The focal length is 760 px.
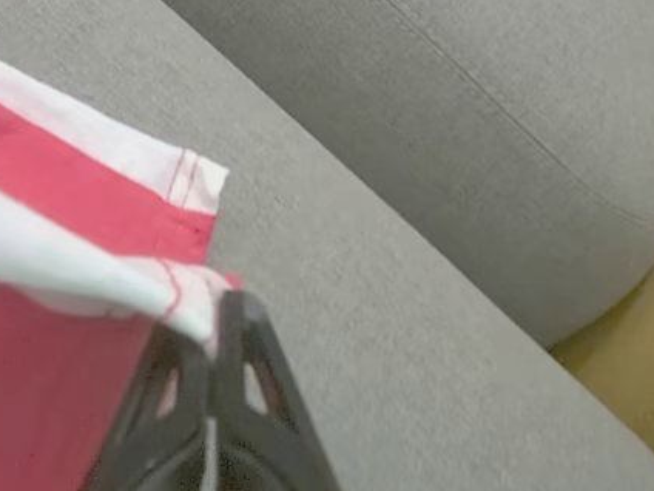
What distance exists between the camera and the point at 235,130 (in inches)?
10.98

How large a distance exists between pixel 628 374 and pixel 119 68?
403mm

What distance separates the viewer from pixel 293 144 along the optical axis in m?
0.301

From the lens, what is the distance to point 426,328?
0.282 m

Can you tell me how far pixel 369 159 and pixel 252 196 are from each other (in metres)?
0.220

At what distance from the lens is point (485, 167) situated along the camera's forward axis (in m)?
0.467

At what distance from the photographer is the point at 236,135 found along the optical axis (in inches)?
10.87

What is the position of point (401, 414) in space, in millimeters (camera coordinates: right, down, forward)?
(23, 54, 250)

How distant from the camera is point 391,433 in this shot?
244mm

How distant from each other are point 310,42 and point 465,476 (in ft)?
0.896

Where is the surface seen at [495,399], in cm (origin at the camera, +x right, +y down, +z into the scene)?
(5.9, 5.5, 28.5)

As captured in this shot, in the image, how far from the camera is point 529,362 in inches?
12.61

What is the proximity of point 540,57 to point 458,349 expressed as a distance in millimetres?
240

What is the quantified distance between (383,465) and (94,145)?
0.130 m

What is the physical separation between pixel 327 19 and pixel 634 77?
0.675 ft

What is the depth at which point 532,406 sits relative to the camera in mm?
298

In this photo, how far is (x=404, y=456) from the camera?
24.3cm

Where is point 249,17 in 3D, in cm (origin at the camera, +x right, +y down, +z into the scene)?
(-4.6, -13.2, 44.1)
